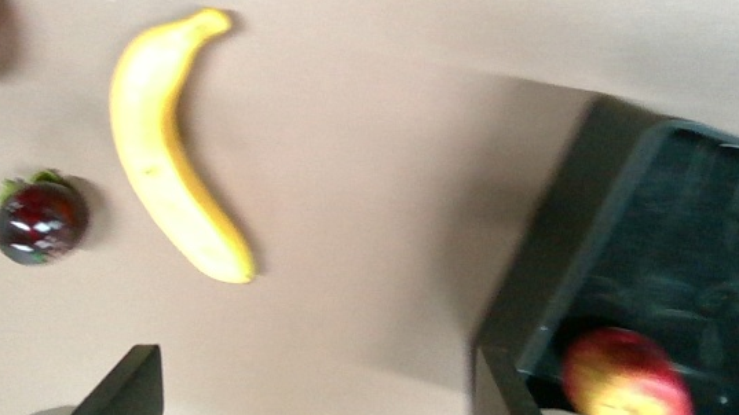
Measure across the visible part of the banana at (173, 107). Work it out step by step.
Real size ≈ 15.8 cm
Opposite edges: (165, 23), (189, 258)
Apparent size = √((189 − 165)² + (258 − 23)²) = 236 px
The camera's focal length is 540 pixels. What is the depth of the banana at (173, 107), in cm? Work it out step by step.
Depth = focal length × real size ÷ apparent size = 540 × 15.8 ÷ 236 = 36.2 cm
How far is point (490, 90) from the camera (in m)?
0.346
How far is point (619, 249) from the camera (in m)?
0.376
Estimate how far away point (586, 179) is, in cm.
30.5
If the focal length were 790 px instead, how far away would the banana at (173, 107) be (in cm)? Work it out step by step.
Depth = focal length × real size ÷ apparent size = 790 × 15.8 ÷ 236 = 52.9 cm
